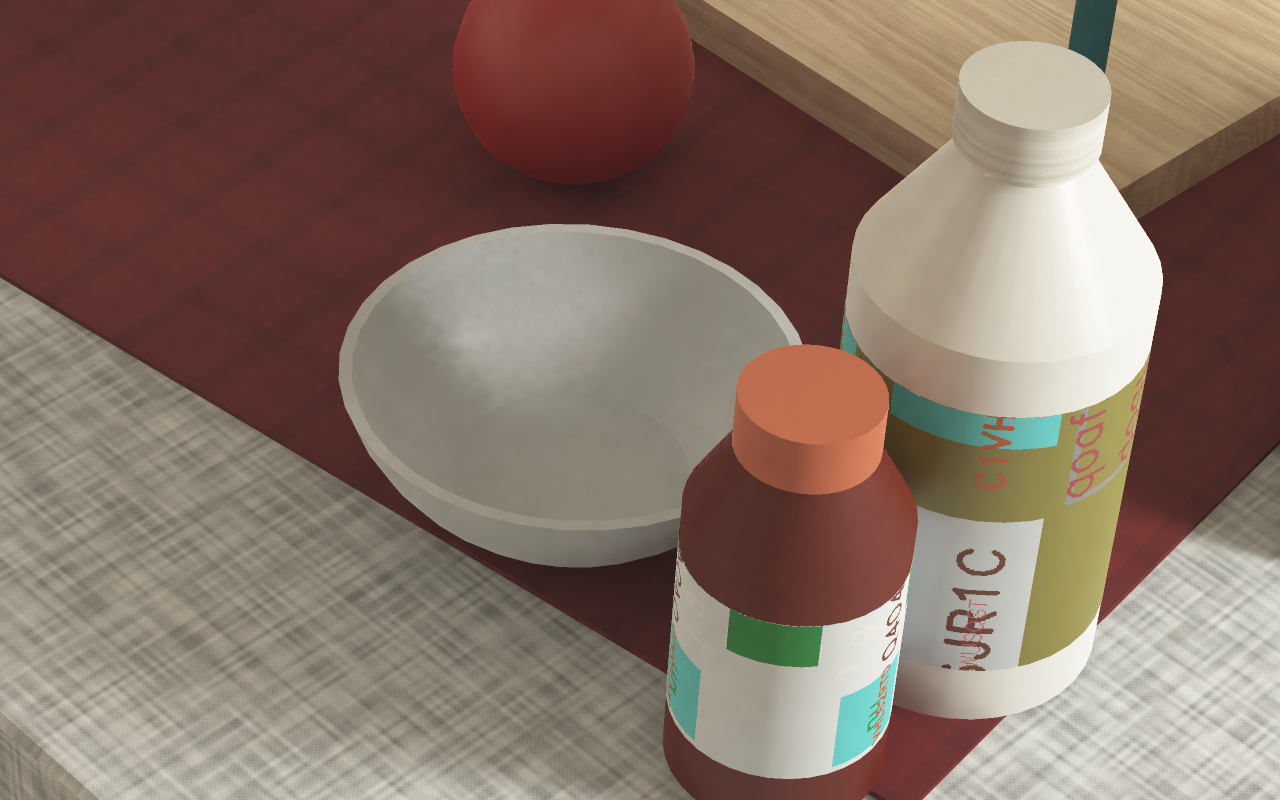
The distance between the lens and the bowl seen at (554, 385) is 81 centimetres.
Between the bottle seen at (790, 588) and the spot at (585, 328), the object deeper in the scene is the spot at (585, 328).
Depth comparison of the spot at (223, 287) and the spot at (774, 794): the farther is the spot at (223, 287).
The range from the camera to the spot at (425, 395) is 79 centimetres.
